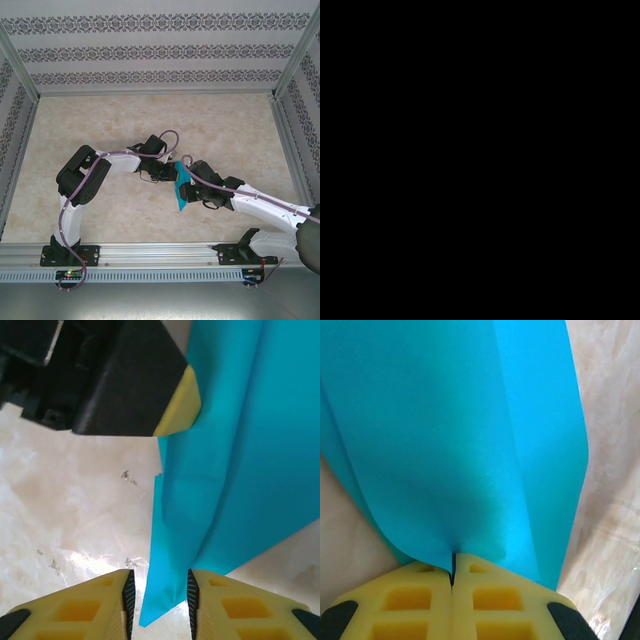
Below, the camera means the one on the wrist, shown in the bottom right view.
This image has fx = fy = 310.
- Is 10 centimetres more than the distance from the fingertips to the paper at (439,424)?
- Yep.
